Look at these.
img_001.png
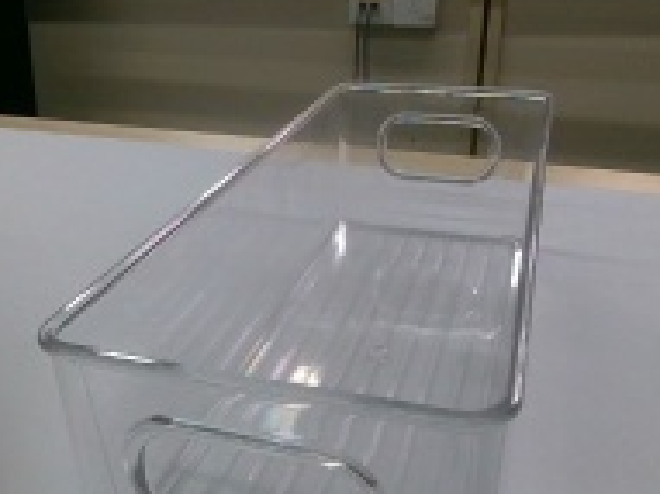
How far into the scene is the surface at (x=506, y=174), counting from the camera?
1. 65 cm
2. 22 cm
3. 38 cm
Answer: 3
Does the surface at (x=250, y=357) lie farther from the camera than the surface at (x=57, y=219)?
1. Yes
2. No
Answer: 2
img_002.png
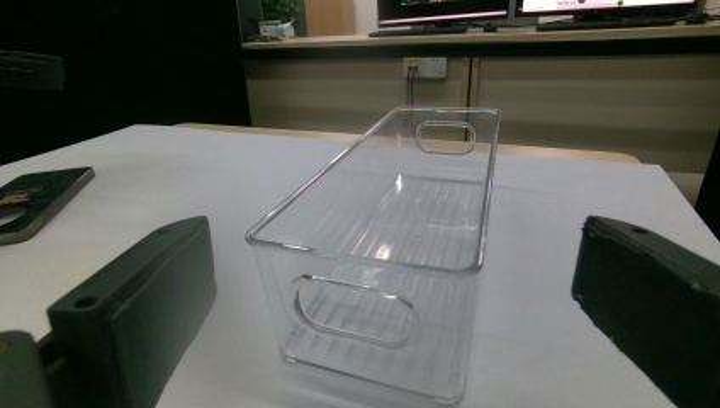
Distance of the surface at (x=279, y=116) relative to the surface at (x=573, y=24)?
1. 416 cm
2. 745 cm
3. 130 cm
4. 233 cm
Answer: 3
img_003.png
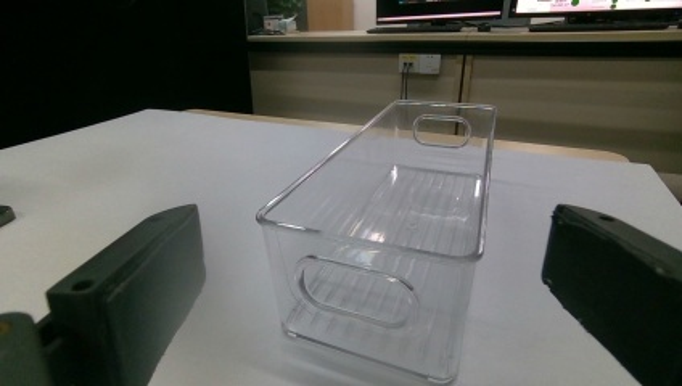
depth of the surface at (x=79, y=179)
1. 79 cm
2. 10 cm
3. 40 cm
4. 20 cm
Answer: 3
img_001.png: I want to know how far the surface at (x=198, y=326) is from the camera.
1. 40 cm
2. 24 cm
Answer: 2
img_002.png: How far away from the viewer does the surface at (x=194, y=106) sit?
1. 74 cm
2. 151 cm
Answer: 2
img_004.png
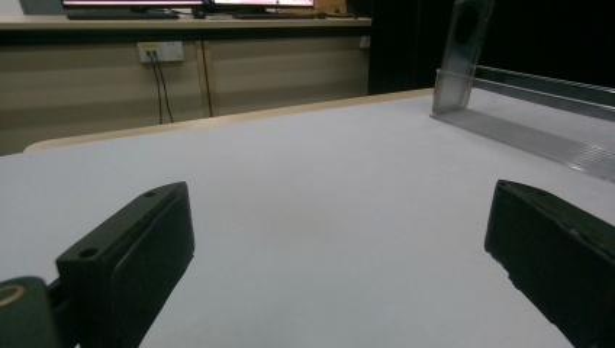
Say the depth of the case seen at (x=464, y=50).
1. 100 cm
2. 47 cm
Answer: 2
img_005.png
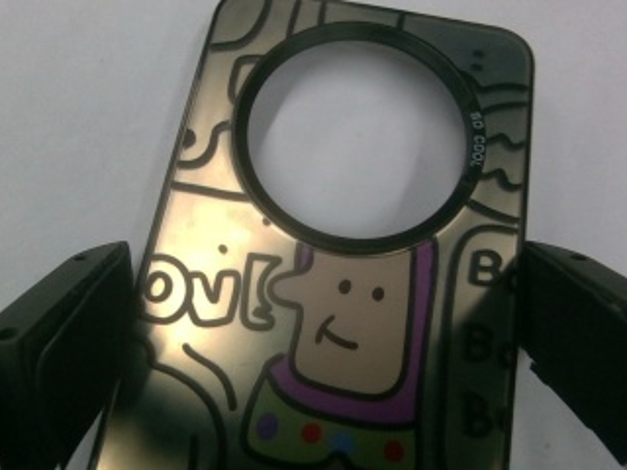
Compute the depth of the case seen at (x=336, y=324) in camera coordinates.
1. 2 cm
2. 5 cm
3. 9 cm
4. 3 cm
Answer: 3
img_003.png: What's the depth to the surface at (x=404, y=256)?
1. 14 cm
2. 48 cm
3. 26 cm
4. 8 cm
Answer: 1
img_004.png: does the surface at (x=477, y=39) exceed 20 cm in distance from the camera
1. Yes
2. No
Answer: 1
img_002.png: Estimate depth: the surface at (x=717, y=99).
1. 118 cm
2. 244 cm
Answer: 1
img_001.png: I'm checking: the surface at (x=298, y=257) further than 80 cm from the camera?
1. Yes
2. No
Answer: 2
